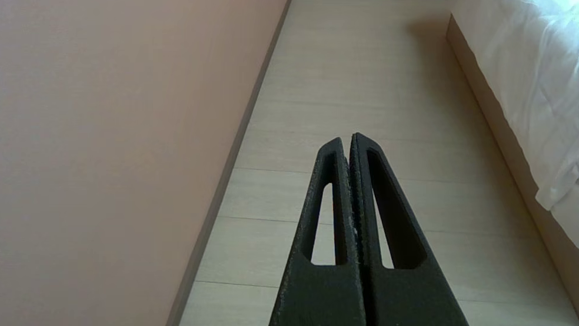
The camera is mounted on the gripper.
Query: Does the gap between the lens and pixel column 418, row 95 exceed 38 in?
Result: Yep.
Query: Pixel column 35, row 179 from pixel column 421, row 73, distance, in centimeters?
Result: Looks like 149.0 cm.
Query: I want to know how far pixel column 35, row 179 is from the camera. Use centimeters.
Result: Around 40.3 cm.
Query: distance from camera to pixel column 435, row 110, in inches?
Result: It's about 54.4 in away.
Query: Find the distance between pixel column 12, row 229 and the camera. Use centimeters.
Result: That's 37.7 cm.
